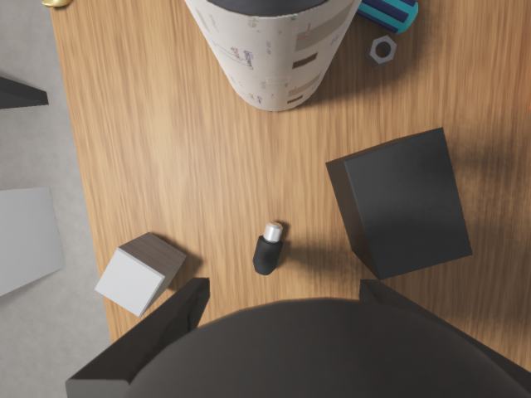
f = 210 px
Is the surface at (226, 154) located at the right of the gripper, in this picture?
nope

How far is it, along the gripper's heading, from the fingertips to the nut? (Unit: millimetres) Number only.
66

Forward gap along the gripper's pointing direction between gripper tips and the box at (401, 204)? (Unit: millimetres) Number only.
19

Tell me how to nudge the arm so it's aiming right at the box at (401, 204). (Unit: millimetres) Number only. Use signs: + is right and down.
[67, -40]

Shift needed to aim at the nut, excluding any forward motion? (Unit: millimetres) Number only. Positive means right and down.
[74, -143]

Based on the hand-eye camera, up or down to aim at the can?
up

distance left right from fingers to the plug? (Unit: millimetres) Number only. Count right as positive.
-8

